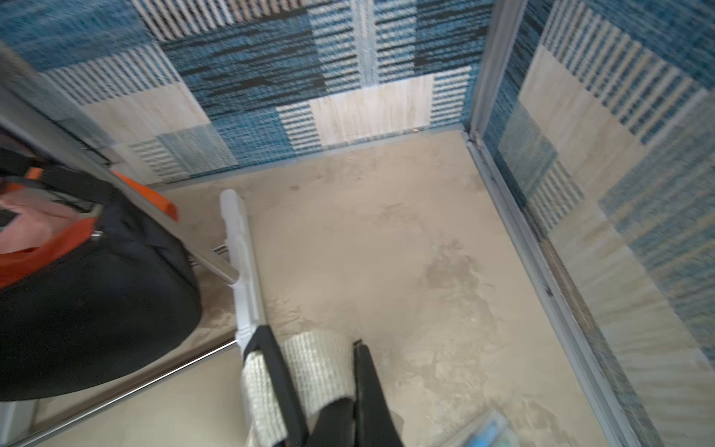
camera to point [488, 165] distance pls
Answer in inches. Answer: 21.6 inches
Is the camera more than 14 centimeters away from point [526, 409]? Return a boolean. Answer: true
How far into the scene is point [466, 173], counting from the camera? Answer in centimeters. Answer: 49.3 centimeters
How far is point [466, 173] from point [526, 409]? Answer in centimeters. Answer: 35.5 centimeters
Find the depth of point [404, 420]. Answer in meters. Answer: 0.319 meters
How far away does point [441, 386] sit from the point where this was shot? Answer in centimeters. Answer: 33.1 centimeters
